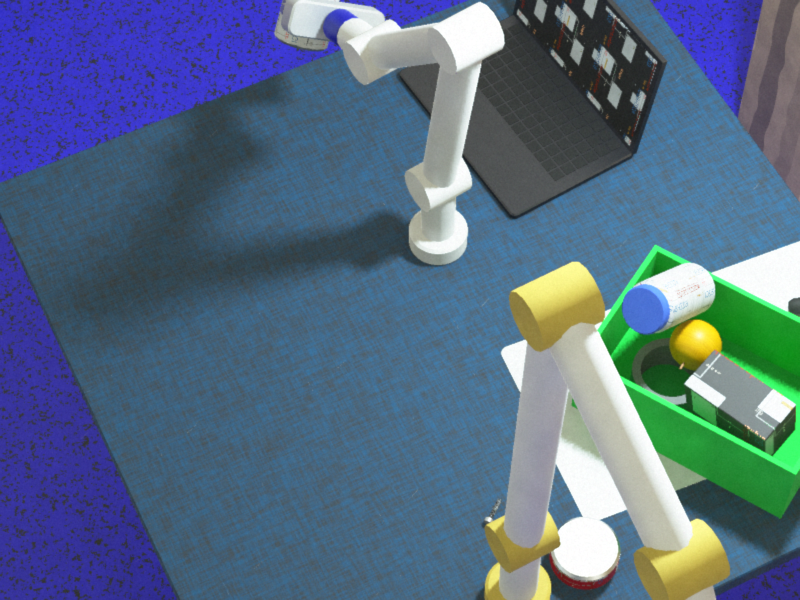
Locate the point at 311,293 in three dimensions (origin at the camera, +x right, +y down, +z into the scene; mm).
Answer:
(-119, -9, 2588)

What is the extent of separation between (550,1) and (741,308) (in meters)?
0.553

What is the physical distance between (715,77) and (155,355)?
1516 mm

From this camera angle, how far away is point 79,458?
3.231m

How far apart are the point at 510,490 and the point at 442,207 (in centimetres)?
55.3

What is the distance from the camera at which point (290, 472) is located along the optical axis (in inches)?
96.27

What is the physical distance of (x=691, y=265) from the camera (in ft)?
7.995

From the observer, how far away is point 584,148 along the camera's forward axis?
269.3 centimetres

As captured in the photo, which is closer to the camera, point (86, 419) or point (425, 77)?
point (425, 77)

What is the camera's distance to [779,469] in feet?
7.581

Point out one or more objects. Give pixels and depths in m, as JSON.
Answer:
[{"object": "jar", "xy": [668, 299], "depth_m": 2.351}, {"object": "laptop", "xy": [554, 100], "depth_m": 2.739}]

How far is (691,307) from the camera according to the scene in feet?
7.842

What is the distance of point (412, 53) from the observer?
228.6 centimetres

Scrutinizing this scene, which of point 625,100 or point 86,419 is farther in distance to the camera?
point 86,419

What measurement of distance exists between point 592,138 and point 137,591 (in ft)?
3.471

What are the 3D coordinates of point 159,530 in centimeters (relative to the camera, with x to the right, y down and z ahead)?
(-30.0, 28.7, 240.5)

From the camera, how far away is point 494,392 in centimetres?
250.3

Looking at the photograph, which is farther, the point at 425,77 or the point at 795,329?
the point at 425,77
